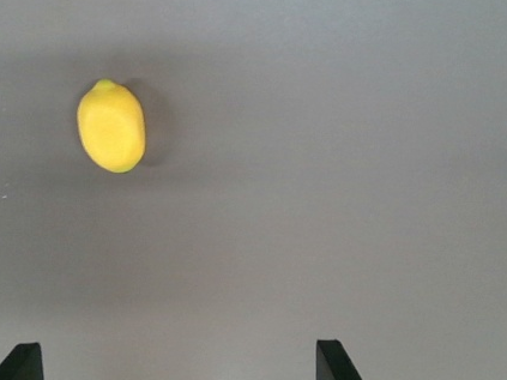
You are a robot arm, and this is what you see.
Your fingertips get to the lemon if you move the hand 0.080 meters left, 0.091 meters up and 0.282 meters forward.
